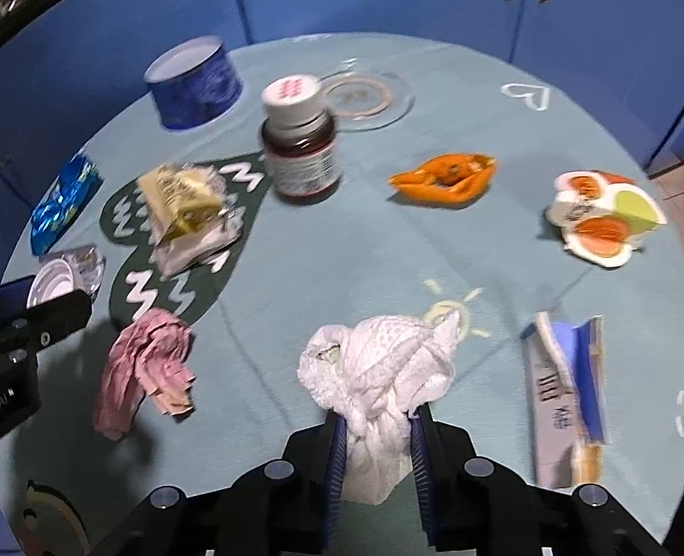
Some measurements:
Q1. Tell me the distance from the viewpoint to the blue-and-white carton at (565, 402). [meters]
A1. The depth is 0.133 m.

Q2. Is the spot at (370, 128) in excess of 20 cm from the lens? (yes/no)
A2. yes

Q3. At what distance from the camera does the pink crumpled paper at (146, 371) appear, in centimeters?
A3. Maybe 16.5 cm.

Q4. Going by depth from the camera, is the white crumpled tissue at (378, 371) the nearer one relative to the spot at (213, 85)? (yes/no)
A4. yes

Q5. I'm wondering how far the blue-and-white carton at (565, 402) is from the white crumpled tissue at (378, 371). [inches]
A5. Around 3.6 in.

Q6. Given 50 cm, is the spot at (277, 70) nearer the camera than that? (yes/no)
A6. yes

